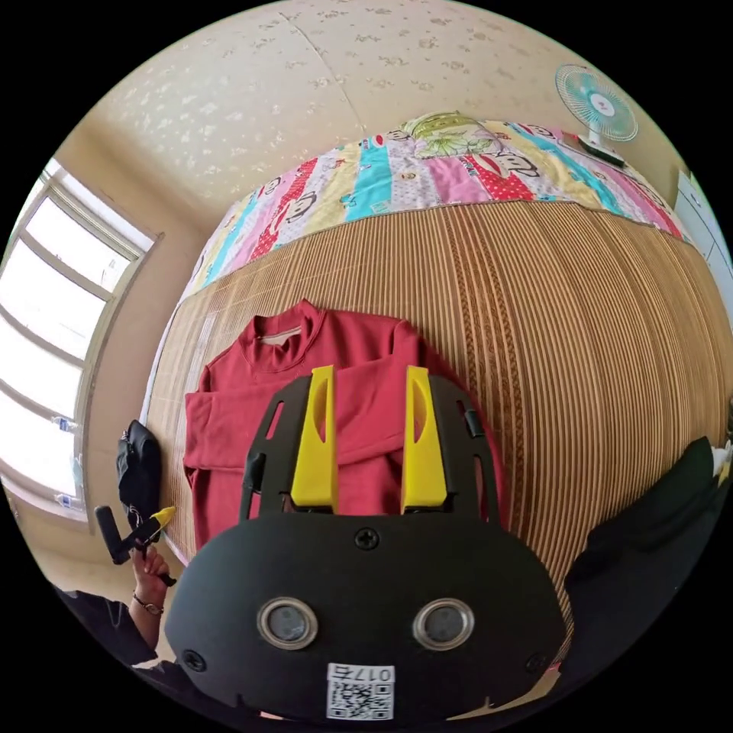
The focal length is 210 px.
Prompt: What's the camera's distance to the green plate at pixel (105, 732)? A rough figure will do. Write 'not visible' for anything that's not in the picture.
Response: not visible

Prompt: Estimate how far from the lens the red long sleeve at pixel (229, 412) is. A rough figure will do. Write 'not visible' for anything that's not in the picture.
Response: 32 cm.

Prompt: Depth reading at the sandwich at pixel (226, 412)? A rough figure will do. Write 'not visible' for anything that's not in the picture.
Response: not visible

